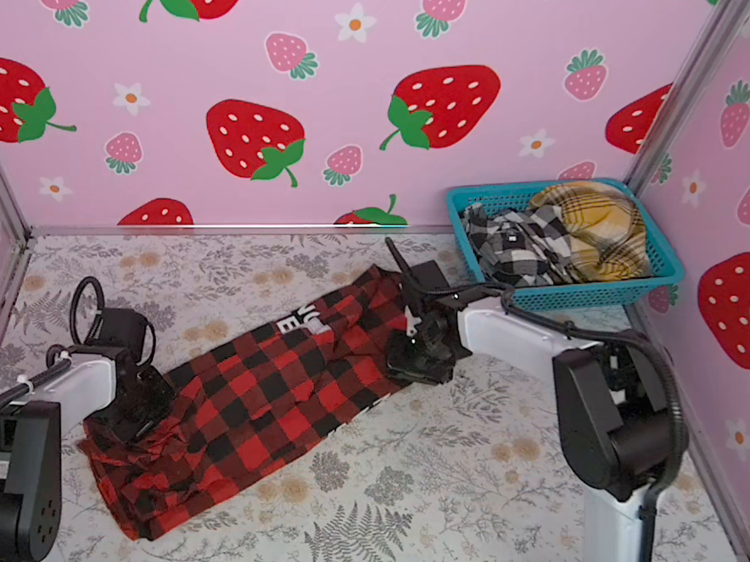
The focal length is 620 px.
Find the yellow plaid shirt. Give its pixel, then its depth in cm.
(606, 232), 109.0 cm
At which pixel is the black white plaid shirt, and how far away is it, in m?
(530, 247), 1.079 m
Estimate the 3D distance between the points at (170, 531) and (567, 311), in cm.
76.5
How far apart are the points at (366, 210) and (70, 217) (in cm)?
59.3
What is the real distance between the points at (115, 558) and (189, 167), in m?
0.679
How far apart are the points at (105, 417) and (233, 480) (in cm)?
20.5
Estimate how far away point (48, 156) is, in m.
1.124
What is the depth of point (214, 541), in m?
0.861
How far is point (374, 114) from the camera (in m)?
1.082
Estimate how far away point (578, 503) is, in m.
0.893
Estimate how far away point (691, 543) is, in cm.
85.3
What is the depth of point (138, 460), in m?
0.901
